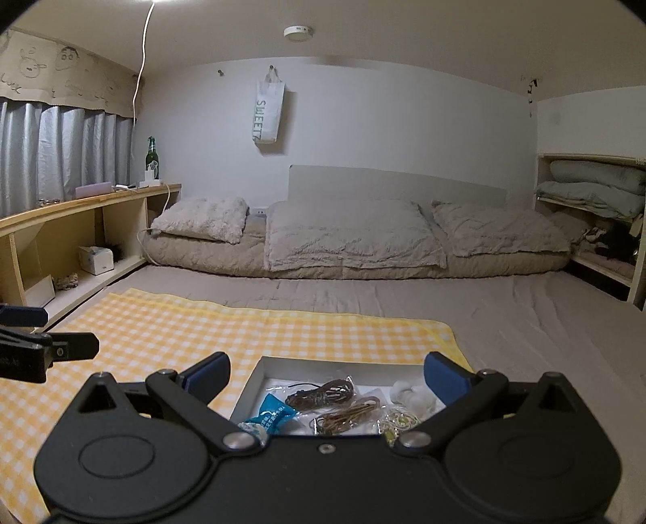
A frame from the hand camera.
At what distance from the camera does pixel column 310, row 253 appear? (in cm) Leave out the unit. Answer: 107.1
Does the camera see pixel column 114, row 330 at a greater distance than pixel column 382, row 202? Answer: No.
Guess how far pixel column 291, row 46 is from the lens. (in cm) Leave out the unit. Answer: 102.0
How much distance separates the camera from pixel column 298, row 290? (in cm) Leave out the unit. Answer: 95.8
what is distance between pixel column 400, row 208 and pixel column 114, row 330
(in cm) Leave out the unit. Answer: 116.8
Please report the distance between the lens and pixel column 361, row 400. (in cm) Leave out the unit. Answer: 46.2
